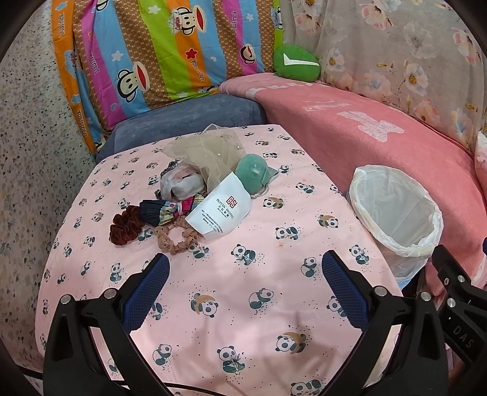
[request] how wide would u say the white packet at pixel [225, 206] is
1) 65 millimeters
2) 110 millimeters
3) 38 millimeters
[reply] 1
[request] the white packet at pixel [225, 206] vs the pink panda sheet at pixel [246, 315], which is further away
1) the pink panda sheet
2) the white packet
[reply] 2
[request] Need depth of the white plastic wrapper at pixel [389, 202] from the camera.
1) 399 millimeters
2) 261 millimeters
[reply] 1
